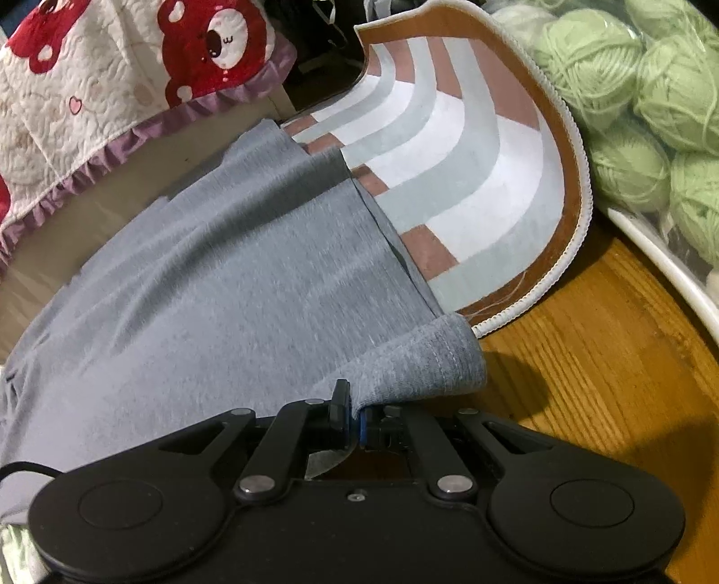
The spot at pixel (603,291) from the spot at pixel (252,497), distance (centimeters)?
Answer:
About 22.7 cm
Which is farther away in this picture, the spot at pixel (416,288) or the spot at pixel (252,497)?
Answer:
The spot at pixel (416,288)
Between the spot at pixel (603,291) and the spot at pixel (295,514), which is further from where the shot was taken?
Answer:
The spot at pixel (603,291)
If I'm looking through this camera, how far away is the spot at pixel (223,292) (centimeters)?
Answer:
About 29.1 cm
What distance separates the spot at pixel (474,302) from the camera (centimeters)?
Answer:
About 19.7 cm
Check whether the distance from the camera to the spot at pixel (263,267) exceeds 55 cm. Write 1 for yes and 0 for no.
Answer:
0
